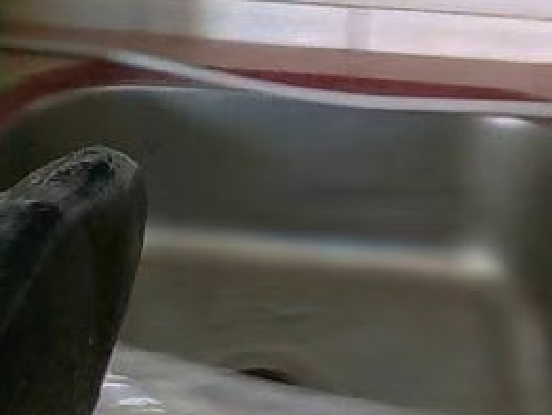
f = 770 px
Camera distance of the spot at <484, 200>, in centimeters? I'd say 56.7 centimeters.
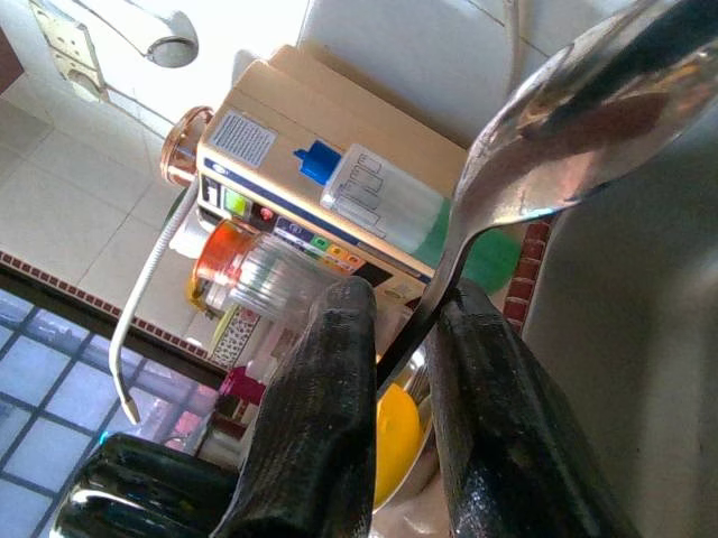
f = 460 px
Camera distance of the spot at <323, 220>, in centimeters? I'd say 42.1 centimeters.
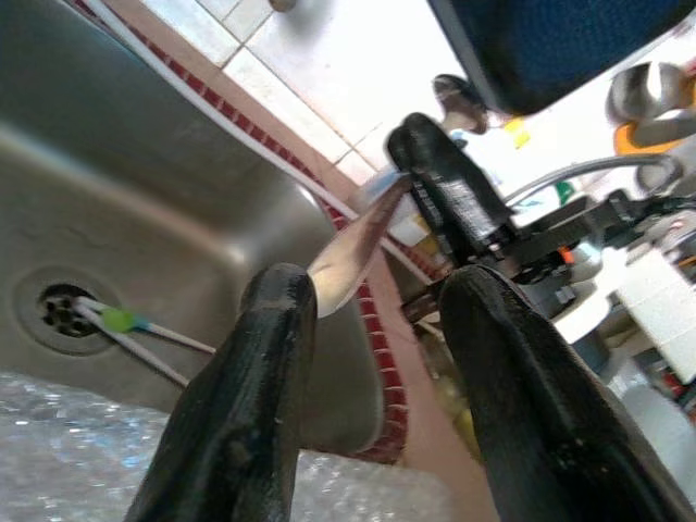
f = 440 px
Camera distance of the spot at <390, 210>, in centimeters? I'd say 18.6 centimeters.
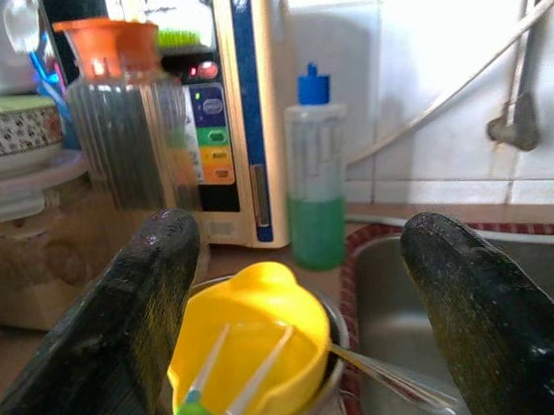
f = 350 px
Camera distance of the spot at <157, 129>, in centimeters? I'd say 31.2 centimeters.
